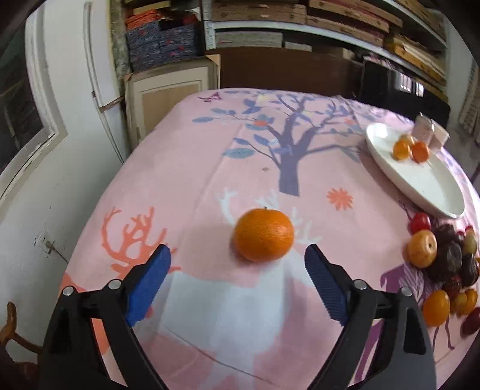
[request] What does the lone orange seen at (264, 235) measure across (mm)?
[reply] Probably around 46 millimetres.
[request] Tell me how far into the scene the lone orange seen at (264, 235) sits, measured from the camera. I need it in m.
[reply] Roughly 0.124 metres.
